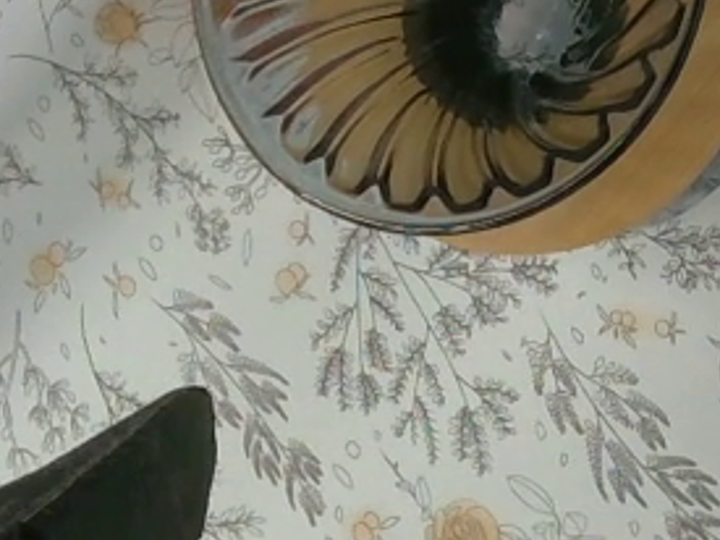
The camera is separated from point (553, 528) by 0.362 m.
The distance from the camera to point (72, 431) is 0.451 m.
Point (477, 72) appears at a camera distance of 0.267 m.
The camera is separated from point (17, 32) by 0.457 m.
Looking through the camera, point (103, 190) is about 0.441 m away.
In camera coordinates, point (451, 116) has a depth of 0.249 m.
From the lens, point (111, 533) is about 0.115 m away.
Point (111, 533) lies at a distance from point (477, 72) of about 0.181 m.
